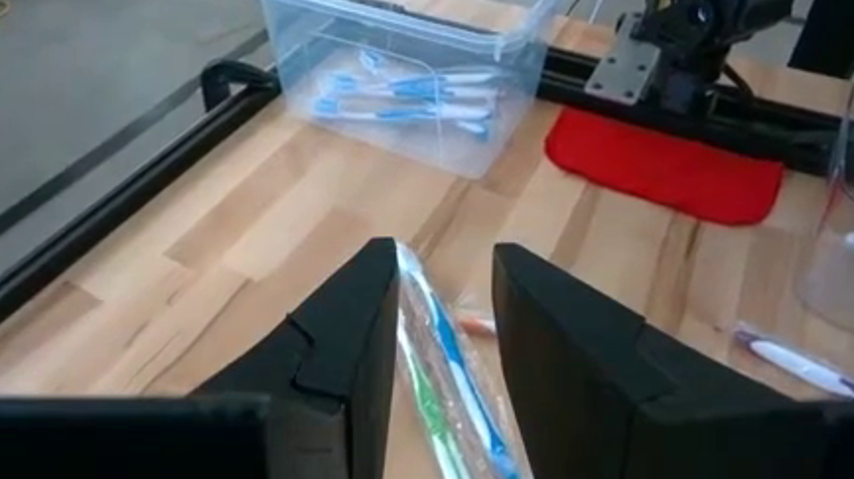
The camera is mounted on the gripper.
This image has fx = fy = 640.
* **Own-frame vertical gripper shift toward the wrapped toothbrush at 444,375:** down
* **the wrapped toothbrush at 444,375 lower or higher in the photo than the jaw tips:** lower
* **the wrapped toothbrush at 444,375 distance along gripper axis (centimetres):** 23
